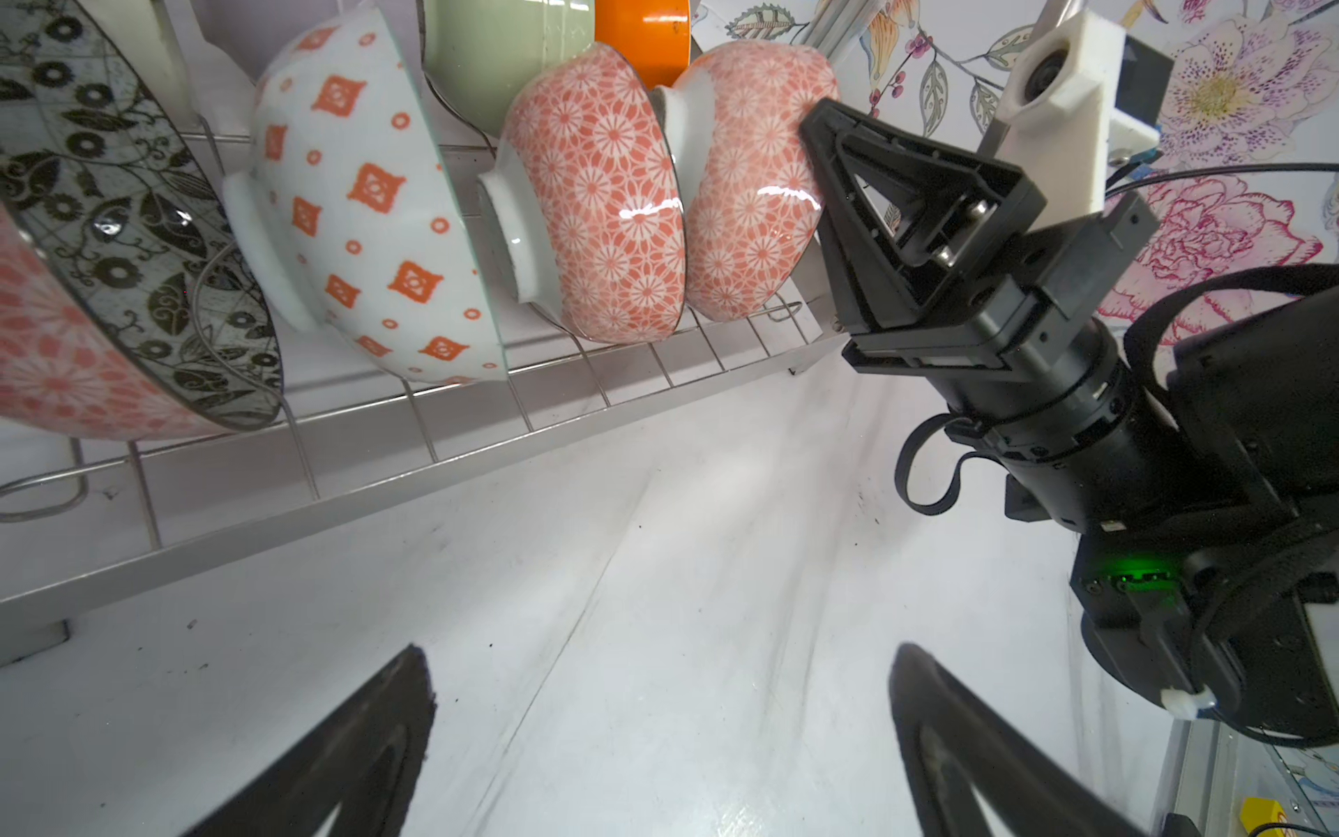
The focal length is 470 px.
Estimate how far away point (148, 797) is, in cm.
14.2
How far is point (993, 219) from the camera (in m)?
0.165
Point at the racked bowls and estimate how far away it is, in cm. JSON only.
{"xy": [593, 203], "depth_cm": 16.2}
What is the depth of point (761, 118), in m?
0.173
